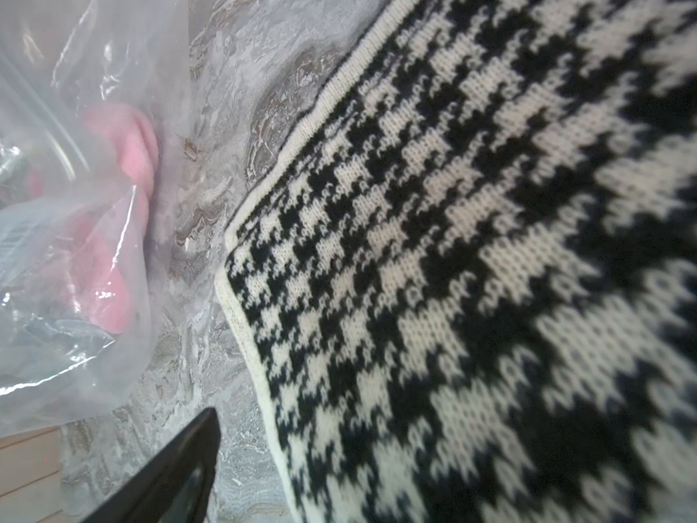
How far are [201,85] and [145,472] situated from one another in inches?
12.52

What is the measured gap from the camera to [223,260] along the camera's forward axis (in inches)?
9.93

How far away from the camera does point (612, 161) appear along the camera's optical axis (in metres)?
0.09

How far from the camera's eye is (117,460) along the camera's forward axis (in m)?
0.39

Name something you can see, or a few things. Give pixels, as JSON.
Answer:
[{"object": "black-and-white houndstooth blanket", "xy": [490, 270]}]

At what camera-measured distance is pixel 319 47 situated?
0.680 ft

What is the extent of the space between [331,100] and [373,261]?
105mm

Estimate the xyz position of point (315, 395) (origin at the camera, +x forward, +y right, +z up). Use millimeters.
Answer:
(157, -18, -66)

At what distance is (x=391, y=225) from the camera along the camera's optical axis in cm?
14.0

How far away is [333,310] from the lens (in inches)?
6.21

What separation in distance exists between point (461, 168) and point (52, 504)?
2.516 feet

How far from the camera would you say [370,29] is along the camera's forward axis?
0.17m

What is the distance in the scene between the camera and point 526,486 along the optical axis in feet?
0.21

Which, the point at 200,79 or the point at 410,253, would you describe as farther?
the point at 200,79

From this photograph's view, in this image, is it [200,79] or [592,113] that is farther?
[200,79]

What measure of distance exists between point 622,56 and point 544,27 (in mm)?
30

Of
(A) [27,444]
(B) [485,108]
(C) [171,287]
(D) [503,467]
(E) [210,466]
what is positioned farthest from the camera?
(A) [27,444]

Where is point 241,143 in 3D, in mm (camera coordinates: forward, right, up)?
(254, -93, 95)
